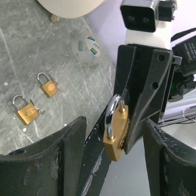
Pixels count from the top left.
The real-world width of the tape roll @ (85, 48) is close to 9.3 centimetres.
